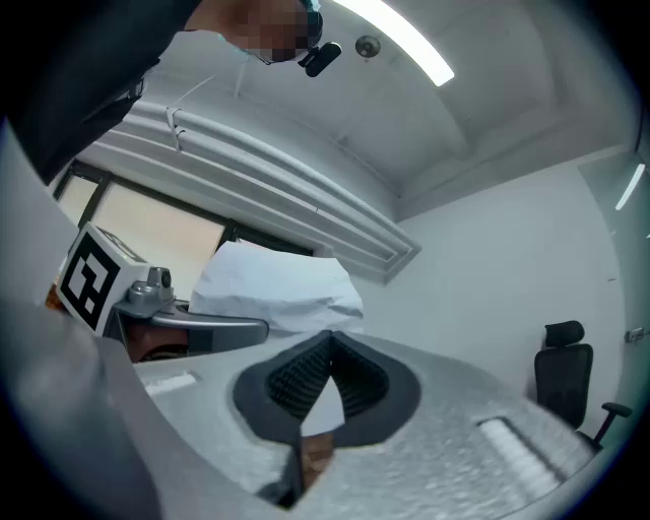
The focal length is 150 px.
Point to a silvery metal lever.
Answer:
(192, 327)

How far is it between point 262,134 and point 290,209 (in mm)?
969

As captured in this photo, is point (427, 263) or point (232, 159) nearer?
point (232, 159)

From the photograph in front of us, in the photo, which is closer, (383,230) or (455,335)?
(455,335)

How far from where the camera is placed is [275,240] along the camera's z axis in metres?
1.60

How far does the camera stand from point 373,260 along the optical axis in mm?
2064

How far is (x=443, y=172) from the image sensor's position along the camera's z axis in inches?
66.92

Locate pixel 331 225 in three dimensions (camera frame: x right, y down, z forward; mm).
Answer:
(45, -359, 1671)

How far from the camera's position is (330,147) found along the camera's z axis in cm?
185.8

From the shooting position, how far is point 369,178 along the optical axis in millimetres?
2177

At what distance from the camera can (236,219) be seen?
1.37m

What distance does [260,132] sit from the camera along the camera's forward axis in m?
1.35

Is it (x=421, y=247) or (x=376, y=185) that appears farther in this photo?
(x=376, y=185)

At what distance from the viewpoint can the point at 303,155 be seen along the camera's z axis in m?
1.59

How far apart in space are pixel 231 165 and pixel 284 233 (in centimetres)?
78.7

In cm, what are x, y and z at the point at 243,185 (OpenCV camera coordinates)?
(-76.6, -66.4, 121.3)

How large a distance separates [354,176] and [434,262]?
154.1cm

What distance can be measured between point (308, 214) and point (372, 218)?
24.97 inches
